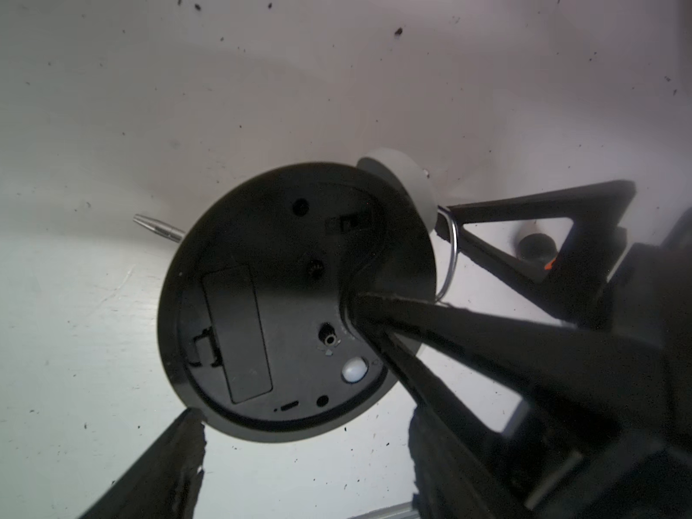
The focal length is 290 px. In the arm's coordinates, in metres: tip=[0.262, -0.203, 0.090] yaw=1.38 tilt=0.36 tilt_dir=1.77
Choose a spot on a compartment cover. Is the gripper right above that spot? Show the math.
Compartment cover: pixel (237, 330)
Where the gripper would land: (286, 366)
Error right in the image ≈ -0.018 m
Error up in the image ≈ 0.020 m
Image right, in the arm's axes = (cos(yaw), sin(yaw)) = (cos(1.38), sin(1.38)) = (0.190, 0.982)
Image up, in the arm's axes = (-sin(yaw), cos(yaw)) = (-0.982, 0.190)
Move = error right × image right + error up × image up = -0.018 × (0.190, 0.982) + 0.020 × (-0.982, 0.190) = (-0.023, -0.014) m
Goal = tip + move = (0.262, -0.203) + (-0.023, -0.014) = (0.239, -0.217) m
Distance to move = √((-0.023)² + (-0.014)²) = 0.027 m
Lined up (within 0.02 m)? 0.027 ≥ 0.02, so no
